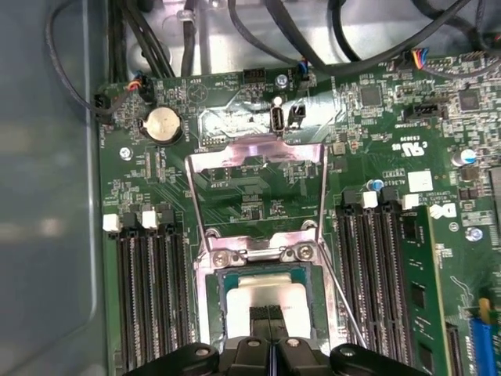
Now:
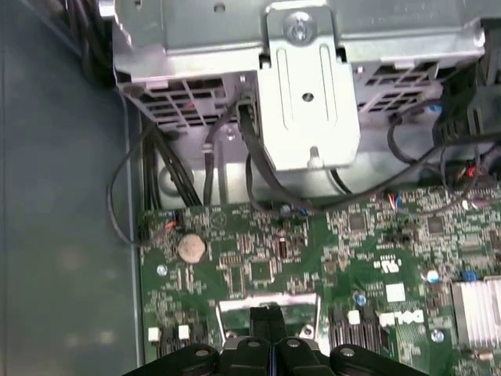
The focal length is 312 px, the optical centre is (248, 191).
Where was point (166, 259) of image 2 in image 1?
[132, 141]
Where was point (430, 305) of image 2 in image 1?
[465, 196]
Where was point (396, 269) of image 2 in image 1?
[420, 153]
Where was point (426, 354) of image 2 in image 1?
[459, 257]
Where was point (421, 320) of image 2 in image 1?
[453, 215]
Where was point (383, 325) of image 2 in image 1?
[409, 208]
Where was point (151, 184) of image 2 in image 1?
[118, 60]
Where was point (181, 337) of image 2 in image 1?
[146, 226]
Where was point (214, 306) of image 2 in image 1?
[192, 197]
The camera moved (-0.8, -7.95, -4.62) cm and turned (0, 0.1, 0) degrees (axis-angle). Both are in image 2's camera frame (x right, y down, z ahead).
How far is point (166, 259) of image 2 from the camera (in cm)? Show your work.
Same point in image 1: (132, 141)
Lens distortion: small
Corrected for the turn = (132, 141) rotated by (0, -0.1, 0) degrees = (131, 141)
Shift in y = 141 - 259 = -118 px
Pixels from centre = 141 - 191 = -50 px
Depth = (focal length · move down - pixels from centre · move ahead) / shift = (312 · (-7.95) - (-50) · (-4.62)) / (-118) = (-2480.4 - 231) / (-118) = -2711.4 / (-118) = 23.0 cm
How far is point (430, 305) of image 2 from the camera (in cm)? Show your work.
Same point in image 1: (465, 196)
Lens distortion: small
Corrected for the turn = (465, 196) rotated by (0, -0.1, 0) degrees = (464, 196)
Shift in y = 196 - 305 = -109 px
Pixels from centre = 196 - 191 = 5 px
Depth = (focal length · move down - pixels from centre · move ahead) / shift = (312 · (-7.95) - 5 · (-4.62)) / (-109) = (-2480.4 - (-23.1)) / (-109) = -2457.3 / (-109) = 22.5 cm
